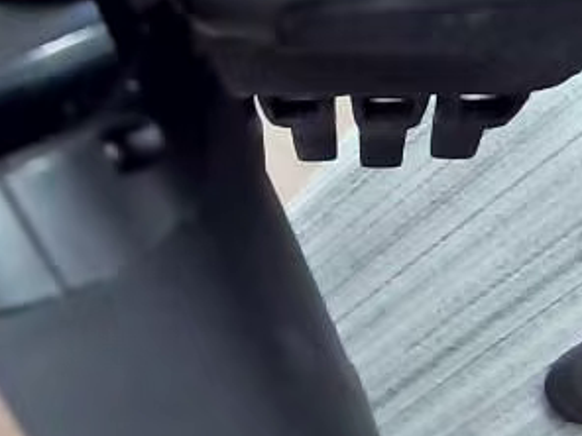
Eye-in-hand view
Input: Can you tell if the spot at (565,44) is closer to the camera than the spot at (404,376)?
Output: yes
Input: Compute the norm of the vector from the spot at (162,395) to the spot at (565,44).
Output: approximately 5.8 cm
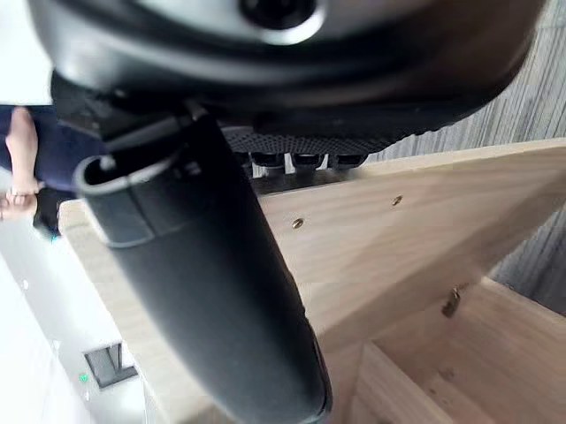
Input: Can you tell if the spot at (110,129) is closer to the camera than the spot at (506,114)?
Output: yes
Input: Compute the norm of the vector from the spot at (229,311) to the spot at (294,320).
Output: approximately 2.2 cm
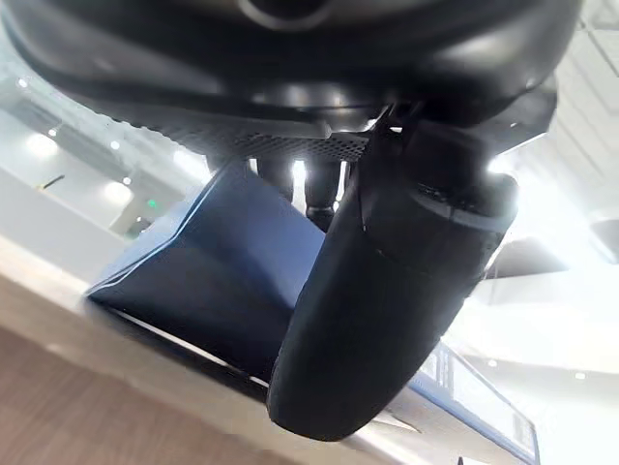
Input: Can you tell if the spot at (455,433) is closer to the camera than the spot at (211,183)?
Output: no
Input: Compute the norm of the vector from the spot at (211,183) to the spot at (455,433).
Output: approximately 18.0 cm
